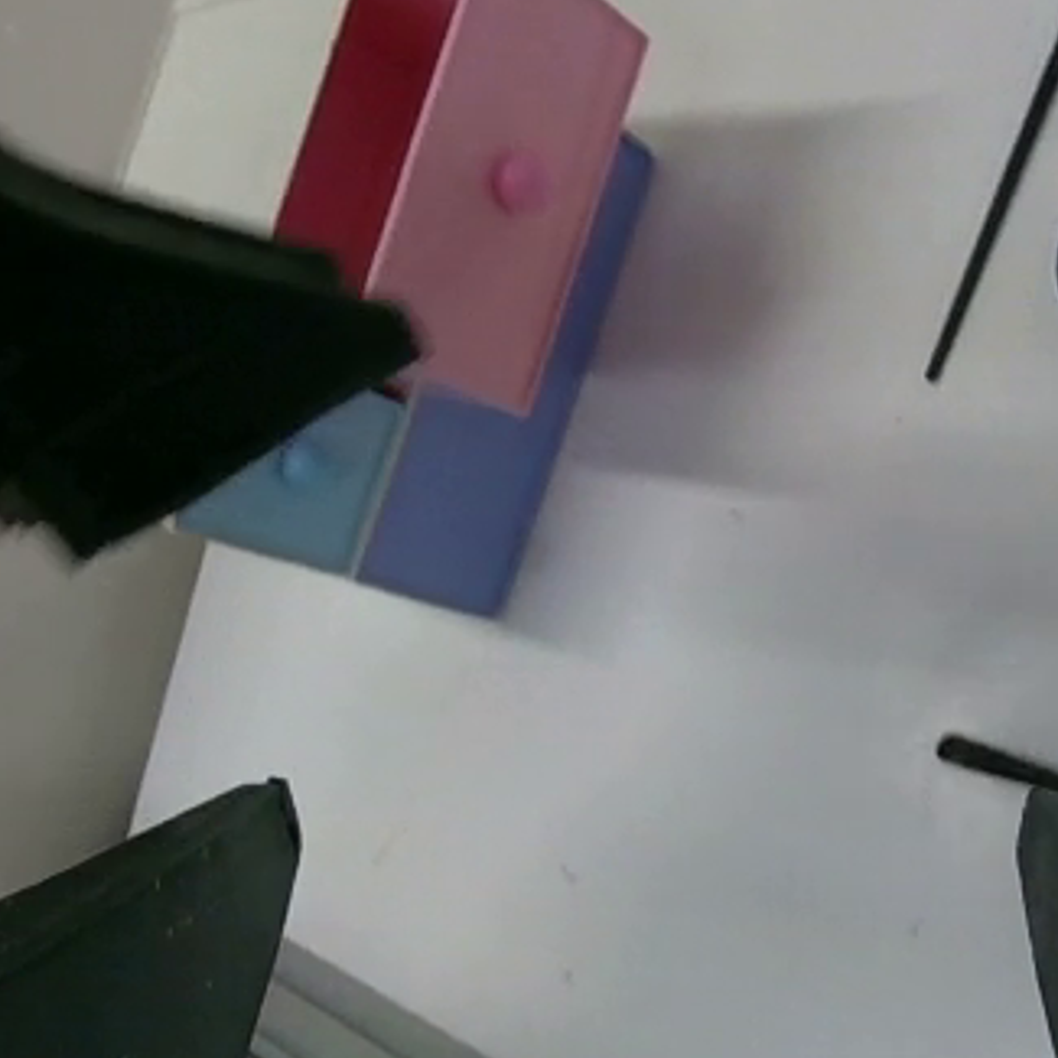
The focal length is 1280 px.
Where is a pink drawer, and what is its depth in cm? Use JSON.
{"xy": [480, 86], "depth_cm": 42.6}
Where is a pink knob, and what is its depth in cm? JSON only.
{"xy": [522, 190], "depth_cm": 44.5}
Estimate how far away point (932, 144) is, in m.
0.478
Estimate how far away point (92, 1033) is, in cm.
10.2
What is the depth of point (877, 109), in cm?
50.1
